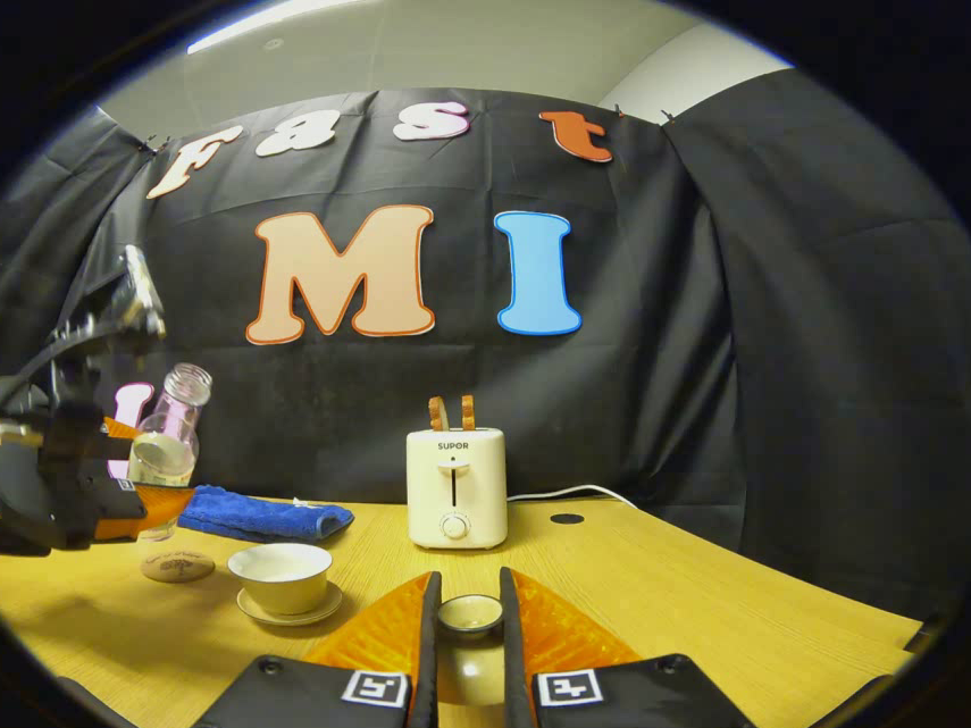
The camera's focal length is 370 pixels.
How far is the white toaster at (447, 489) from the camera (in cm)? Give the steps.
Real span ≈ 12.6 cm
Endpoints: (406, 490), (505, 488)
Apparent span = √((505 − 406)² + (490 − 488)²) = 99 px
Distance = focal length × real span ÷ apparent span = 370 × 12.6 ÷ 99 = 47.1 cm
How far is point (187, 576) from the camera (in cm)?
26.8
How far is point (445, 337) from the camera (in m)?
0.682
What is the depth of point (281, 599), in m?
0.221
